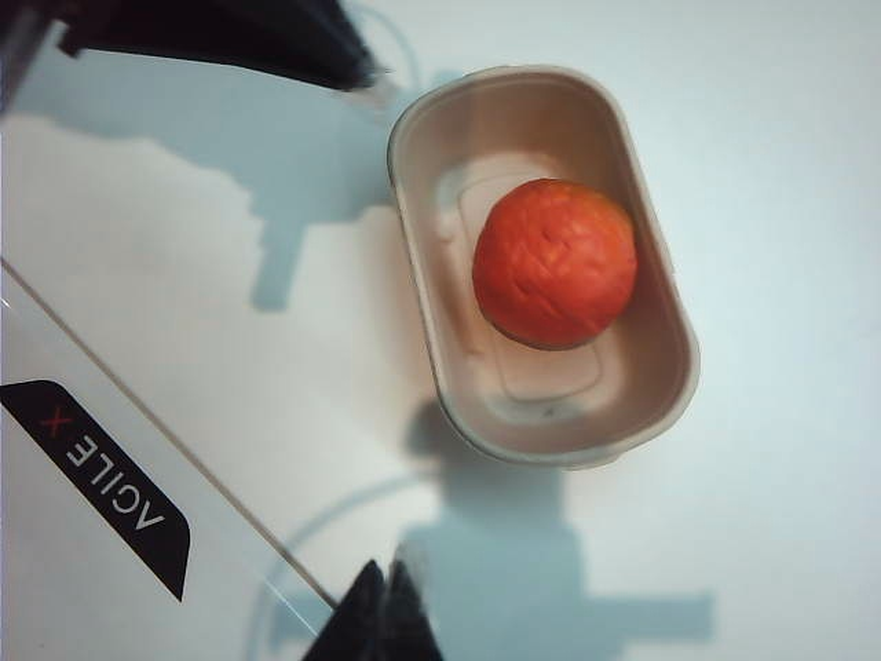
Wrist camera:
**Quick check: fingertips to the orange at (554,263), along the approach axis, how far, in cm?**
17.3 centimeters more.

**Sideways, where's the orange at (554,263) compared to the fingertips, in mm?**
49 millimeters to the right.

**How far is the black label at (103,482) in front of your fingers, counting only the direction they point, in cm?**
About 15.9 centimeters along the axis.

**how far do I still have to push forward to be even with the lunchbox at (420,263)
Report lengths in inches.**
The lunchbox at (420,263): 7.7 inches.

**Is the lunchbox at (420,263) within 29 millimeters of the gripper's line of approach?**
no

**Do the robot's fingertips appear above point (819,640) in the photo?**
Yes.

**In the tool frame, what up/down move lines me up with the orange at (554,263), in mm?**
The up/down move of the end effector in its own frame that lines it up with the orange at (554,263) is 30 millimeters down.

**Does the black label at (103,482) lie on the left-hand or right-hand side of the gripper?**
Left, that's it.

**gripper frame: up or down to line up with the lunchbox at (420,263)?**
To aim directly at the lunchbox at (420,263), the end effector must shift, in its own frame, down.

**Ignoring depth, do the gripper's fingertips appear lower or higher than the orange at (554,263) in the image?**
In the image, the gripper's fingertips appear lower than the orange at (554,263).

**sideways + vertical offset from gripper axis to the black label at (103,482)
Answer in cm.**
It's 16.4 centimeters to the left and 14.5 centimeters down.

